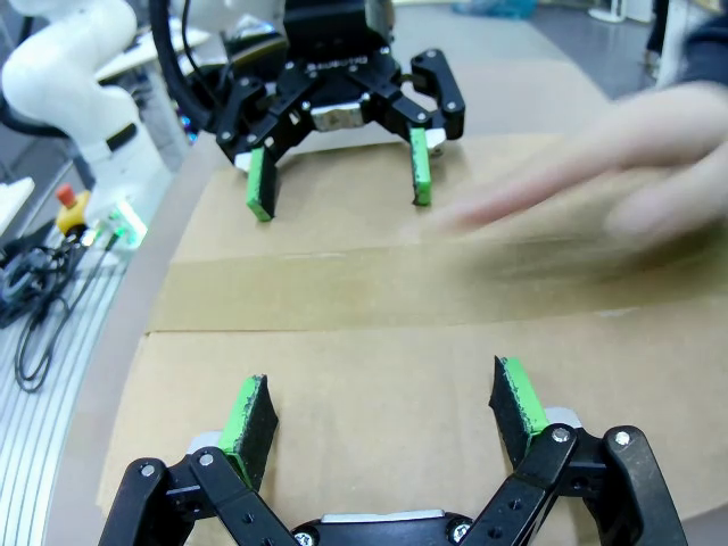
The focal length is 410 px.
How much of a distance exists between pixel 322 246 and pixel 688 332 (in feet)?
0.603

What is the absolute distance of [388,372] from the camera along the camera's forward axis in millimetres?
159

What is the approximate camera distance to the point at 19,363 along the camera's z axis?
494mm

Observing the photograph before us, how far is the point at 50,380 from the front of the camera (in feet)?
1.555

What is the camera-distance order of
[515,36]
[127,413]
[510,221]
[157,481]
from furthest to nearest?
[515,36]
[510,221]
[127,413]
[157,481]

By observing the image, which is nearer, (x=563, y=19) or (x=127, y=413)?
(x=127, y=413)

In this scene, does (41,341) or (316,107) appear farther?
(41,341)

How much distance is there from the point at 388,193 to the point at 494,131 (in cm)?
28.9

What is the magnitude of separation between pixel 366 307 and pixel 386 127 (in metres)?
0.127

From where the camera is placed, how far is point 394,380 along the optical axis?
0.513 feet

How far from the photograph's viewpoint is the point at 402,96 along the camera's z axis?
0.227 meters

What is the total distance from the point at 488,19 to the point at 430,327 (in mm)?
3934

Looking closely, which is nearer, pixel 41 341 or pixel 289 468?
pixel 289 468

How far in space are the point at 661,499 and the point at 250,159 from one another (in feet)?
0.791

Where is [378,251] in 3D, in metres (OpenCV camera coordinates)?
(0.006, -0.014, 0.202)

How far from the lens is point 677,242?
6.88 inches

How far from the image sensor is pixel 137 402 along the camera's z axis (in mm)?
162

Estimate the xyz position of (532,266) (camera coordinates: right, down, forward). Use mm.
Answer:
(78, -7, 182)

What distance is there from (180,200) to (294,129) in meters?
0.263

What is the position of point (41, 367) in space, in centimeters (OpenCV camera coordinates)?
(-50.5, 13.6, 49.3)

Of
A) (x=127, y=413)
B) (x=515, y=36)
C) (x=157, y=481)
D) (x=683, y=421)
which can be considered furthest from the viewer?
(x=515, y=36)

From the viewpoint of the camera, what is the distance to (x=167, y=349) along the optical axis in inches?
7.09

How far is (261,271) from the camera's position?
0.205 m
